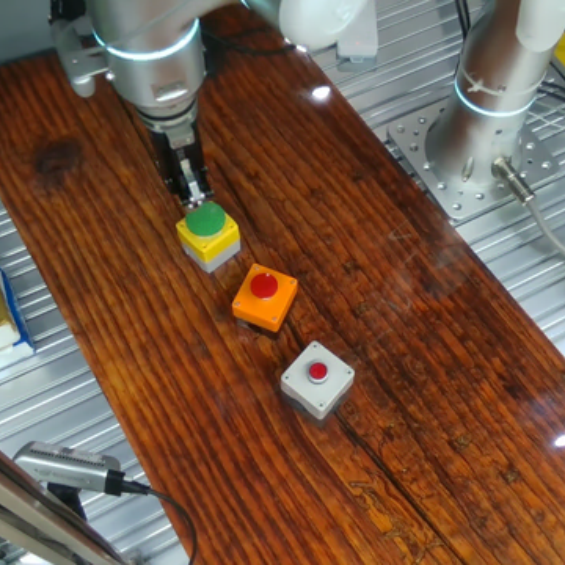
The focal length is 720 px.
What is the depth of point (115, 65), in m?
0.696
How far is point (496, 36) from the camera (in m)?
0.970
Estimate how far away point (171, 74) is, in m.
0.704
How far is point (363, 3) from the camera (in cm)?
65.0
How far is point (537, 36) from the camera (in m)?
0.940
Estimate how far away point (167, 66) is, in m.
0.696
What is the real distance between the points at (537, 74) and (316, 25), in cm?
51.2
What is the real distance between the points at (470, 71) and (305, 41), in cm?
48.2
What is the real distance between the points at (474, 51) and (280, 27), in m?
0.476
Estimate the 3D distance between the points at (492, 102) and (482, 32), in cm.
10.9
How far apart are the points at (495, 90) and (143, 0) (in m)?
0.586
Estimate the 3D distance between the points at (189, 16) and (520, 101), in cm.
57.1
